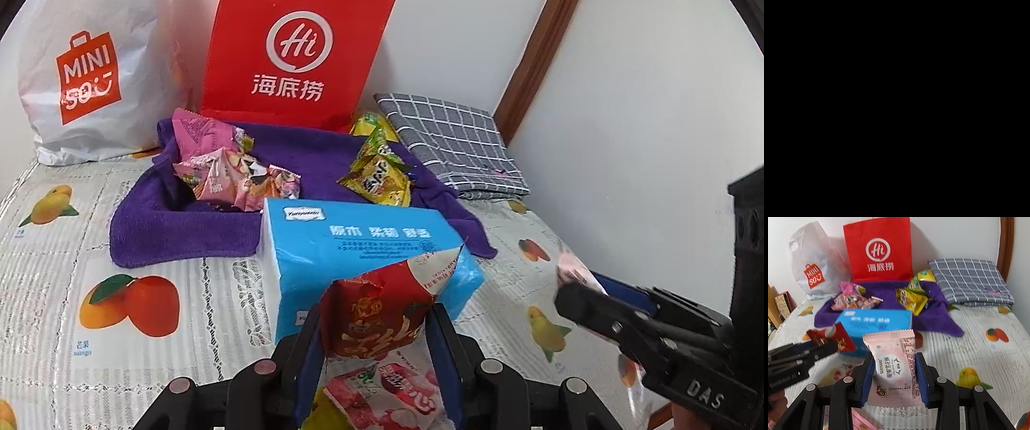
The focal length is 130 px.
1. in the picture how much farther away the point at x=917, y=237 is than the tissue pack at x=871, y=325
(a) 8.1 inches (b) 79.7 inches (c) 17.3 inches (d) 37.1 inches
a
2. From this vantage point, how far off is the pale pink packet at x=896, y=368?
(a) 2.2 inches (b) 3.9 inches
b
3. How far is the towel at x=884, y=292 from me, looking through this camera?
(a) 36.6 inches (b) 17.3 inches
b
